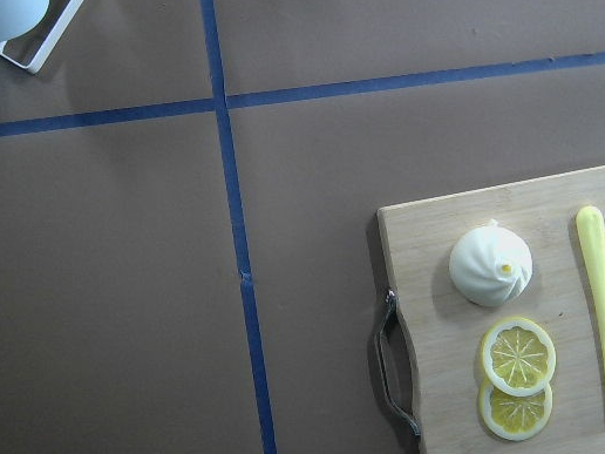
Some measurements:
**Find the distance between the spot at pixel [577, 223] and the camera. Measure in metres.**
0.429 m

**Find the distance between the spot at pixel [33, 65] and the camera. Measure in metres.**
0.405 m

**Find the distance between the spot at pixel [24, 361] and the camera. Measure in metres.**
0.405 m

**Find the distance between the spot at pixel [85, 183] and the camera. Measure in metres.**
0.412 m

